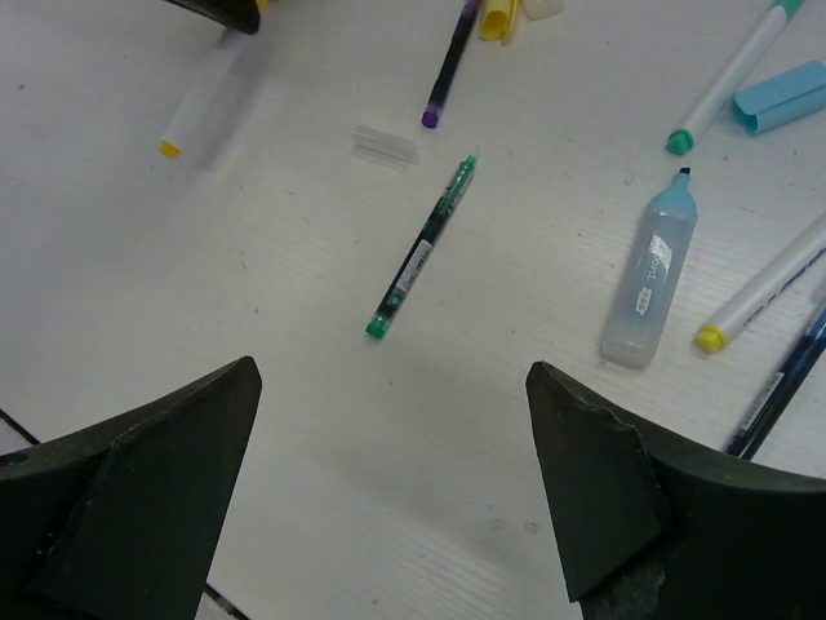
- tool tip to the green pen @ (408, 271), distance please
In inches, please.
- Close to 5.1 in.
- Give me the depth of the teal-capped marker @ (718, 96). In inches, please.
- Around 10.3 in.
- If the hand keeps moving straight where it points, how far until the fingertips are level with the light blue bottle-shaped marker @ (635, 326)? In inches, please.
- Something like 2.4 in.
